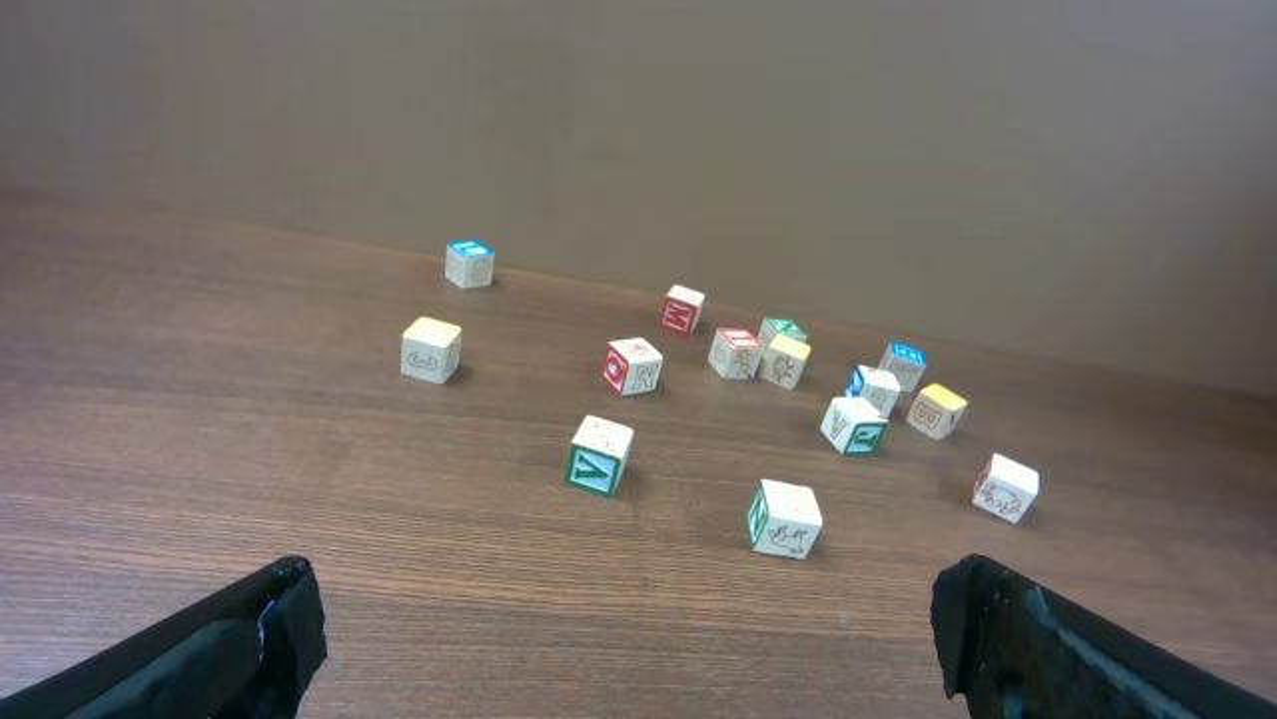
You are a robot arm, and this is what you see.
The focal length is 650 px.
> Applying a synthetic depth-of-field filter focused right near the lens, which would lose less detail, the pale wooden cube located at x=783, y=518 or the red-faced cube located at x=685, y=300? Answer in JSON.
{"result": "the pale wooden cube"}
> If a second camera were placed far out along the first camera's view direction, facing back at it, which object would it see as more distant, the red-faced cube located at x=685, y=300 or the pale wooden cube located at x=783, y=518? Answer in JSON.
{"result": "the pale wooden cube"}
